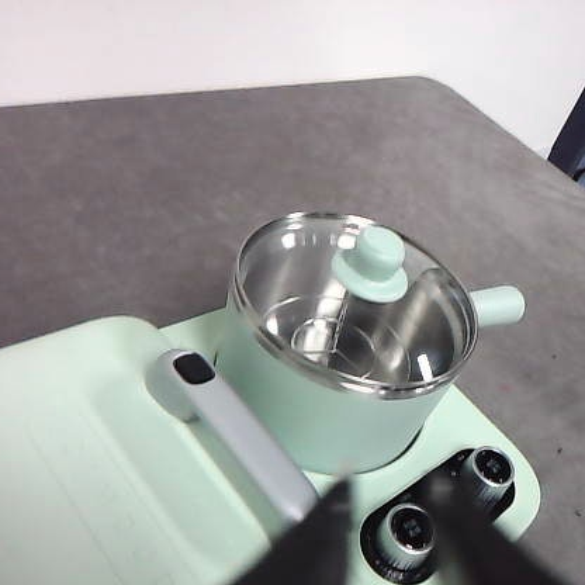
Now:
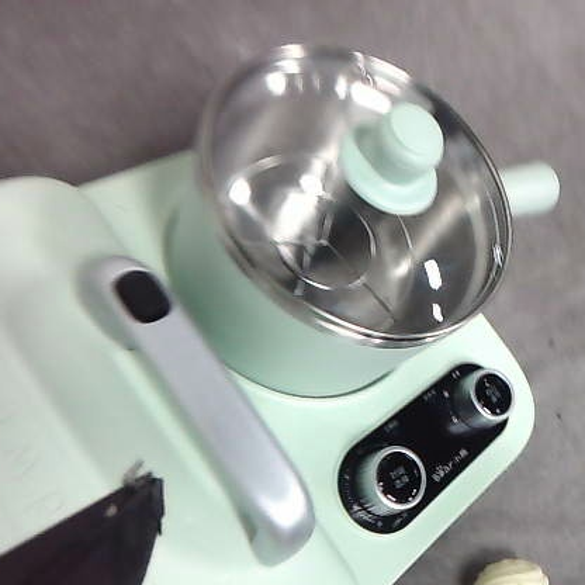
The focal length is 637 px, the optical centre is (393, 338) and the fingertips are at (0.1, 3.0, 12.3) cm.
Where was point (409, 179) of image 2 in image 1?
[385, 277]
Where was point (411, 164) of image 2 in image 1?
[383, 262]
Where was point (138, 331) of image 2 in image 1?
[190, 391]
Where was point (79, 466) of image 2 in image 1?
[147, 501]
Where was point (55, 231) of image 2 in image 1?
[132, 346]
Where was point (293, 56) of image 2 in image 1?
[296, 221]
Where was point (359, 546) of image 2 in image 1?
out of view
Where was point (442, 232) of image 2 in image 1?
[419, 322]
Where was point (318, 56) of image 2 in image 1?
[312, 217]
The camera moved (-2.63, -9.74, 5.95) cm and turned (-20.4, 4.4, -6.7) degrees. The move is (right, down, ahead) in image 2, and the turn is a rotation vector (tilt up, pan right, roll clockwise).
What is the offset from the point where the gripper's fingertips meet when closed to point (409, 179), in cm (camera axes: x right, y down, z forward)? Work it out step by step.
Match in image 1: (385, 277)
Lens distortion: small
Without the rotation = (385, 277) rotated by (20.4, -4.4, 6.7) degrees = (354, 25)
Disparity in y = 25 - 179 = -154 px
Pixels from centre = 25 - 338 = -313 px
Depth = (focal length * move down - pixels from centre * move ahead) / disparity = (637 * (-9.74) - (-313) * 5.95) / (-154) = (-6204.38 - (-1862.35)) / (-154) = -4342.03 / (-154) = 28.2 cm
Right of the camera = (x - centre x) * depth / focal length = (409 - 393) * 28.2 / 637 = 0.7 cm
Down from the camera = (y - centre y) * depth / focal length = (179 - 338) * 28.2 / 637 = -7.0 cm
Offset = (right, down, depth) - fingertips = (0.7, -7.0, 28.2) - (0.1, 3.0, 12.3) = (0.6, -10.0, 15.9) cm
Between the fingers? no
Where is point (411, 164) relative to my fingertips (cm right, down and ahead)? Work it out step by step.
Match in image 1: (383, 262)
Lens distortion: small
Without the rotation = (383, 262) rotated by (20.4, -4.4, 6.7) degrees = (354, 6)
Disparity in y = 6 - 164 = -158 px
Pixels from centre = 6 - 338 = -332 px
Depth = (focal length * move down - pixels from centre * move ahead) / disparity = (637 * (-9.74) - (-332) * 5.95) / (-158) = (-6204.38 - (-1975.4)) / (-158) = -4228.98 / (-158) = 26.8 cm
Right of the camera = (x - centre x) * depth / focal length = (411 - 393) * 26.8 / 637 = 0.8 cm
Down from the camera = (y - centre y) * depth / focal length = (164 - 338) * 26.8 / 637 = -7.3 cm
Offset = (right, down, depth) - fingertips = (0.8, -7.3, 26.8) - (0.1, 3.0, 12.3) = (0.7, -10.3, 14.5) cm
Between the fingers? no
